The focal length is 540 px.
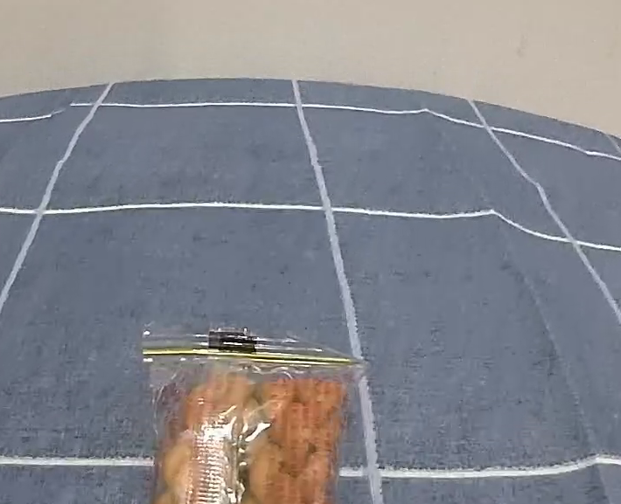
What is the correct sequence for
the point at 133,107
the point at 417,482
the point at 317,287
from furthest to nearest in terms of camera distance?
the point at 133,107 > the point at 317,287 > the point at 417,482

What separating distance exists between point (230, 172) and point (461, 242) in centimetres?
10.9

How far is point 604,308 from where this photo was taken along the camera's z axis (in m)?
0.207

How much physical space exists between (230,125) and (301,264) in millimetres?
130

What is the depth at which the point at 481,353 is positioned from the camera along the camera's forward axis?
175 millimetres

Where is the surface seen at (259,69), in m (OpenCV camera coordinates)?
(-0.031, -0.130, 0.364)

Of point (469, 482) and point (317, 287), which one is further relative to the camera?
point (317, 287)

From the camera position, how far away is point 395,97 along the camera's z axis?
0.362 m

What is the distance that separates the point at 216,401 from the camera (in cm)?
11.5

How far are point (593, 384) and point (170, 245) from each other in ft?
0.545

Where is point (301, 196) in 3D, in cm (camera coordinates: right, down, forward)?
(-0.4, -2.5, 24.2)

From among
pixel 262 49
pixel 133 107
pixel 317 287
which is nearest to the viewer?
pixel 317 287

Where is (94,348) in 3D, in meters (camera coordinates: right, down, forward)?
(-0.068, 0.029, 0.158)

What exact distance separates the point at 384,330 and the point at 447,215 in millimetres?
87

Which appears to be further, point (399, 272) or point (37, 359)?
point (399, 272)

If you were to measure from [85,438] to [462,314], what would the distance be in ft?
0.440

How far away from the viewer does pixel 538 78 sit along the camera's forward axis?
0.375 metres

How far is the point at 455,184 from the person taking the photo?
0.270 metres

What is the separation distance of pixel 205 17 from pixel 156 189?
17.1 cm

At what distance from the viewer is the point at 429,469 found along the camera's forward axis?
13.7 centimetres

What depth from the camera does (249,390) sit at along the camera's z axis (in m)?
0.119

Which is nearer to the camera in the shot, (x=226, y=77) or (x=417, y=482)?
(x=417, y=482)

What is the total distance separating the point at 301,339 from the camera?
6.72 inches
